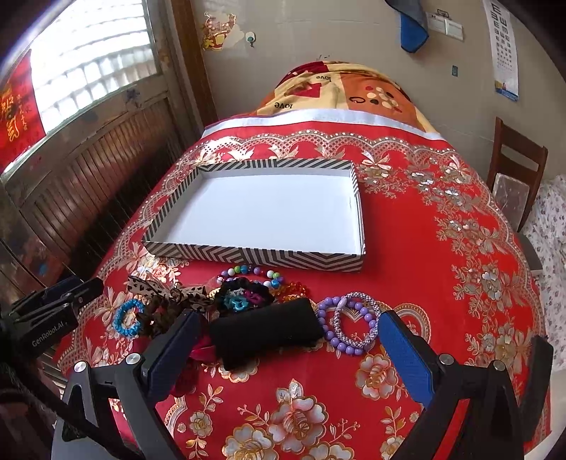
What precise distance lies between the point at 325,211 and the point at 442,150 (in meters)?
0.41

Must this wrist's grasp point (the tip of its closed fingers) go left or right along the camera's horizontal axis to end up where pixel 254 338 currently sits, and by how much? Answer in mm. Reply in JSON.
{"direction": "left", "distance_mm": 30}

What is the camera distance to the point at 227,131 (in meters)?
0.53

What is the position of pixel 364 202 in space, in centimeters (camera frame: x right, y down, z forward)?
(13.5, -8.2, 34.7)

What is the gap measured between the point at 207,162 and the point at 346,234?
0.41 metres

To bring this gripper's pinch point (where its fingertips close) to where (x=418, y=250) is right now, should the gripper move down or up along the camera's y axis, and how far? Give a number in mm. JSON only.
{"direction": "up", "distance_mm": 38}

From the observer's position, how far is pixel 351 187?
1.198 feet

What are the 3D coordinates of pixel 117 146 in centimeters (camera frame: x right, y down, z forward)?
(-47.3, -29.7, 42.9)

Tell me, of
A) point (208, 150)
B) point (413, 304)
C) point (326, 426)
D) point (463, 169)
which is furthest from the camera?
point (208, 150)

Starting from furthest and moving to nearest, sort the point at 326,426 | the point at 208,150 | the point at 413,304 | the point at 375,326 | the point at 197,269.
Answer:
the point at 208,150 → the point at 197,269 → the point at 413,304 → the point at 375,326 → the point at 326,426

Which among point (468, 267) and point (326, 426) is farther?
point (468, 267)

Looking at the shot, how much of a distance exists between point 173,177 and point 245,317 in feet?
1.52

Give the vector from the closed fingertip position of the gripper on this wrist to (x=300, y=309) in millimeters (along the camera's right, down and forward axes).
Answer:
(15, 22, 86)

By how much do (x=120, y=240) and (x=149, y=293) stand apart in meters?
0.22

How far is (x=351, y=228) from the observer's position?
0.31 metres

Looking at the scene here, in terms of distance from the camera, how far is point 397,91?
0.53 m

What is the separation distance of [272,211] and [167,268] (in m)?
0.19

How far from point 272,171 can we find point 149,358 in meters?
0.41

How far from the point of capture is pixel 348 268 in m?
0.25

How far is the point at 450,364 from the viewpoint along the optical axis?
5.8cm

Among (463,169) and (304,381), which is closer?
(304,381)

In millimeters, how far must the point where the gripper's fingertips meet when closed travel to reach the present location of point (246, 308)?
114

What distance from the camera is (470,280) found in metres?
0.23

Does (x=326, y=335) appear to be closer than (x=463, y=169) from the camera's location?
Yes

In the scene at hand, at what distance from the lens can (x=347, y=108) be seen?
47.9cm

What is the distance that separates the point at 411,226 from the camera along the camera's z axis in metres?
0.30

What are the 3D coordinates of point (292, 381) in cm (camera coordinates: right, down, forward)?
(0.8, 13.1, 19.1)
